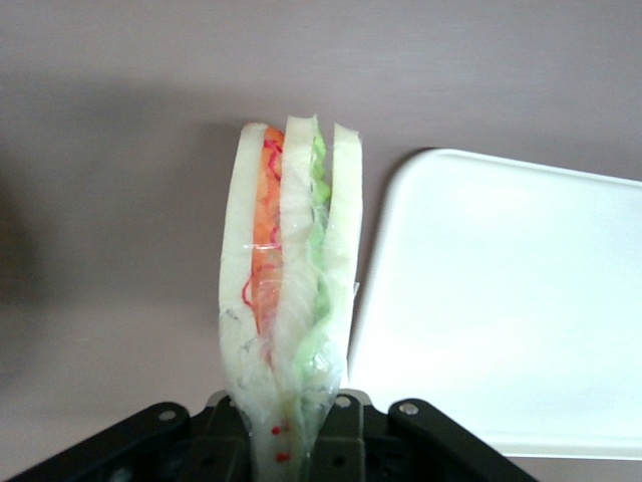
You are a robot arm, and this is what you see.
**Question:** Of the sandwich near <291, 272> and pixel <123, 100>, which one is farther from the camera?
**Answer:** Pixel <123, 100>.

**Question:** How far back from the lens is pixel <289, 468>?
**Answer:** 10.3 centimetres.

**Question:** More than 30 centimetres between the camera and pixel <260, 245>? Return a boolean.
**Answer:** False

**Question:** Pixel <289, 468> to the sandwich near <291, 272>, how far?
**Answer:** 5.3 centimetres.

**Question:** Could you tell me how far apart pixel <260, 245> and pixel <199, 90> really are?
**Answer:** 14.7 centimetres.

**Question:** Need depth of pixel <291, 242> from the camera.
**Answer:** 12.2 centimetres.

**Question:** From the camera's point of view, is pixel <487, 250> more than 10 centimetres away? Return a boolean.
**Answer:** True

